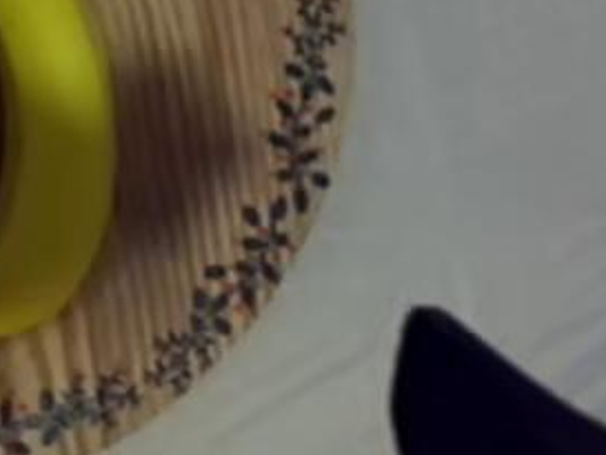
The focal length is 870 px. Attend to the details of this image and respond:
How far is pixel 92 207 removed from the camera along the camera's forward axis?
234 mm

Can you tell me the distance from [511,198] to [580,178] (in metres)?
0.043

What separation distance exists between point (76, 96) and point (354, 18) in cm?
11.8

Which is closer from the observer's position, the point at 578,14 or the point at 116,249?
the point at 116,249

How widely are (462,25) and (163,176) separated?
0.136 metres

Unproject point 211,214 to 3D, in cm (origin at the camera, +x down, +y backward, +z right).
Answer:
(-0.4, -27.9, -2.9)

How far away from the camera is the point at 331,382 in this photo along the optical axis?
32.5 centimetres

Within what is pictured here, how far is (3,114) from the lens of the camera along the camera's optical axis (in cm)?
24.8

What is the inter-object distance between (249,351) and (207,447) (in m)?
0.038

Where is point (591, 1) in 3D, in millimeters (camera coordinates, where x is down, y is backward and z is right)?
(-98, -360, 130)

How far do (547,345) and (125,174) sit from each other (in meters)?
0.214

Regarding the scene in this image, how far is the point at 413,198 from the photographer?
0.328 m

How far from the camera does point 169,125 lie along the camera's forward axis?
27.1cm

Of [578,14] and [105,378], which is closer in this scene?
[105,378]

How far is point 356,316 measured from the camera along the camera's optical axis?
0.324 metres

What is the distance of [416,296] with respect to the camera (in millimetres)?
337

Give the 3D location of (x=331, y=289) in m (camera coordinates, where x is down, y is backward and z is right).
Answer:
(0.023, -0.317, 0.011)

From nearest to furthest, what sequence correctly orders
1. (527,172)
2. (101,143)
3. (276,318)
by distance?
1. (101,143)
2. (276,318)
3. (527,172)

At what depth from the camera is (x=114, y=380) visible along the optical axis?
271mm

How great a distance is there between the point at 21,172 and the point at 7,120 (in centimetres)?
1.6

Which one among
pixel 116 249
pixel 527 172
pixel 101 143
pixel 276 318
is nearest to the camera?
pixel 101 143

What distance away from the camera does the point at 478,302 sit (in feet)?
1.160

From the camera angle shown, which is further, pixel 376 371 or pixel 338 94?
pixel 376 371
